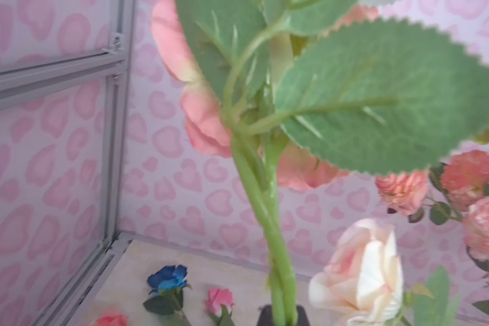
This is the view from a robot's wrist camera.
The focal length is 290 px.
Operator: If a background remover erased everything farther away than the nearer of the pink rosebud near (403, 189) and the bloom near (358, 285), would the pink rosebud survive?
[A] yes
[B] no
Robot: [B] no
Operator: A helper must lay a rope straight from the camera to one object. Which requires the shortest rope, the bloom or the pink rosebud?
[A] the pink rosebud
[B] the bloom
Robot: [B] the bloom
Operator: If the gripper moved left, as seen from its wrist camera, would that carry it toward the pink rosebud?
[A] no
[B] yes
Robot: [A] no
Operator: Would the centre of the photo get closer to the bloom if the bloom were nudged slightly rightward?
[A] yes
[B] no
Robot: [B] no
